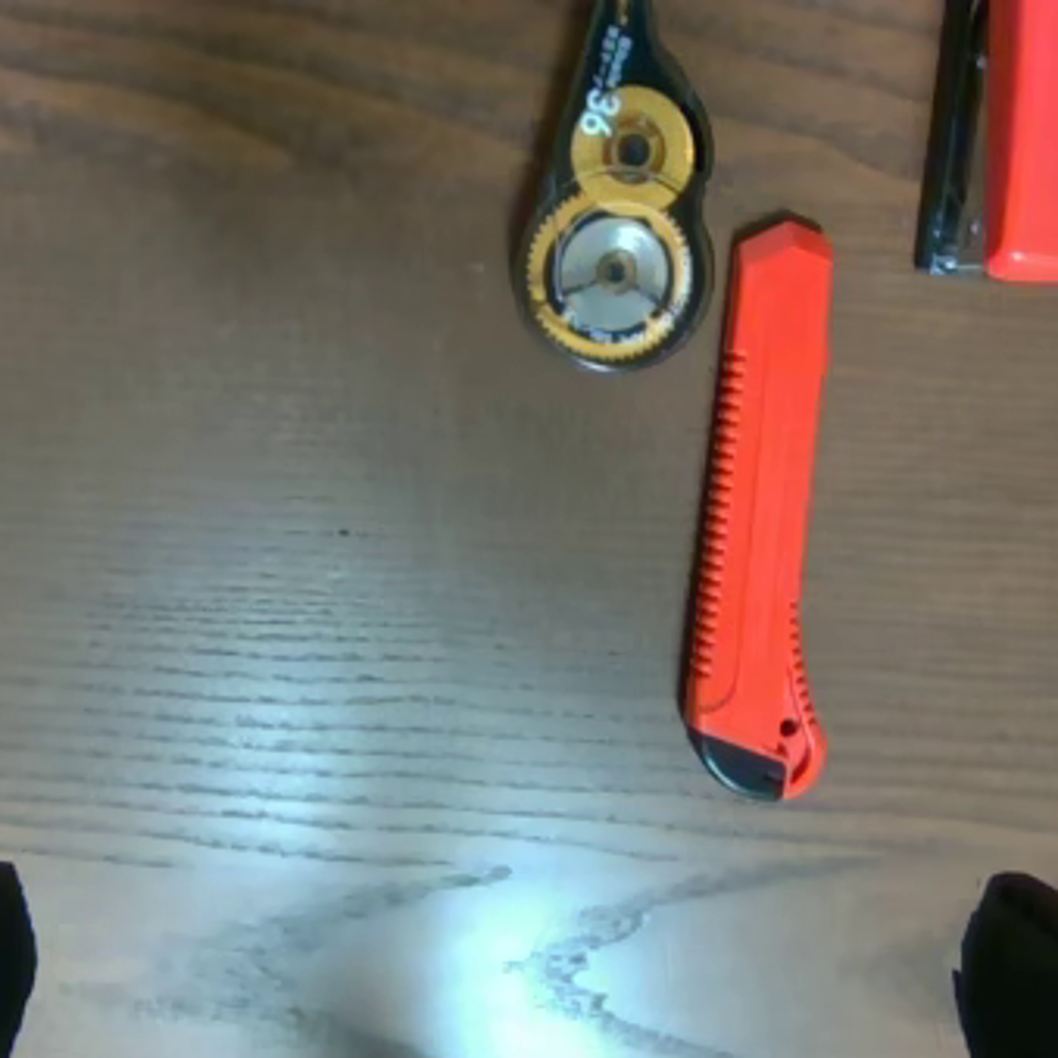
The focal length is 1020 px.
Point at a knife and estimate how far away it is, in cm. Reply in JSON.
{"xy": [759, 500], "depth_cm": 25.7}
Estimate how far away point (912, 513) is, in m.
0.275
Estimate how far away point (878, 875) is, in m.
0.299
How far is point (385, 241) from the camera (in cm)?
24.5
